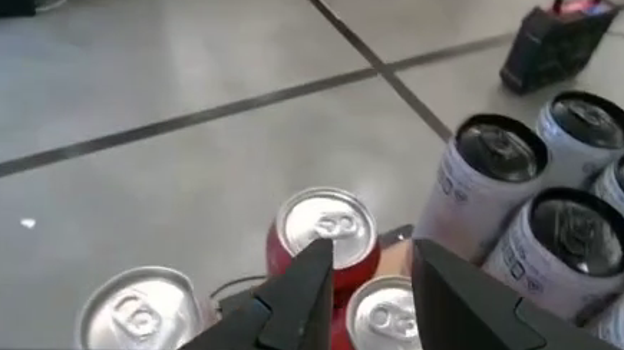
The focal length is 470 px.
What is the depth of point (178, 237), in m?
1.553
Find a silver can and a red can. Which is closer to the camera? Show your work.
Silver can: pixel (145, 314), depth ≈ 21.0 cm
Red can: pixel (323, 213), depth ≈ 25.7 cm
Comparison: 21.0 < 25.7
Closer to the camera: silver can
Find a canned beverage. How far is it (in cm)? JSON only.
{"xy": [495, 157], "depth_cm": 25.9}
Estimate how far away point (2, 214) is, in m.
1.539
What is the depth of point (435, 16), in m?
2.697
